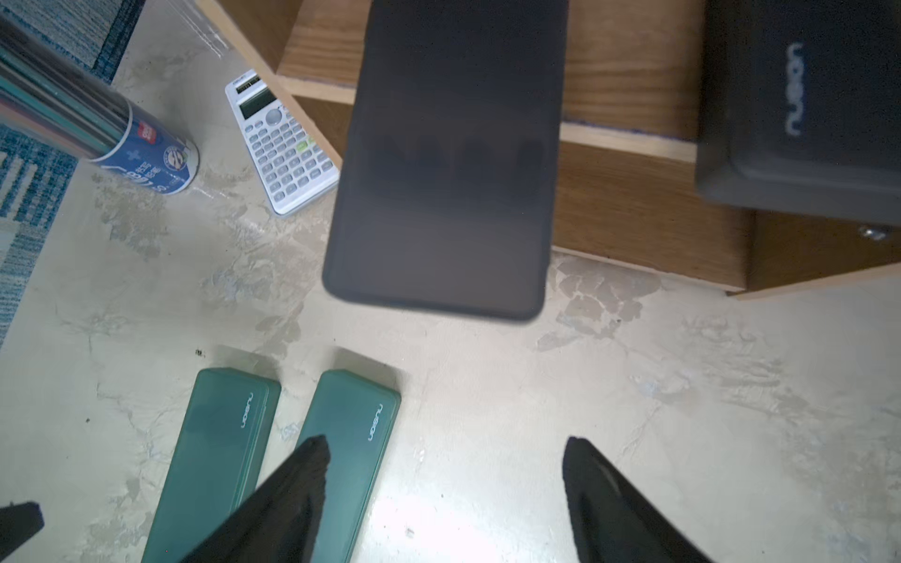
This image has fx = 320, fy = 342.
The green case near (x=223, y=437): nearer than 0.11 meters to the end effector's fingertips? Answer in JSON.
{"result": false}

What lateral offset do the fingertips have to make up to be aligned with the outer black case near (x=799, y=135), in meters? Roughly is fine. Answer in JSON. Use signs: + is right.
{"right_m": 0.10}

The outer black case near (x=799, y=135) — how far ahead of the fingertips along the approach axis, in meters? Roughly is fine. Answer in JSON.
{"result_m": 0.03}

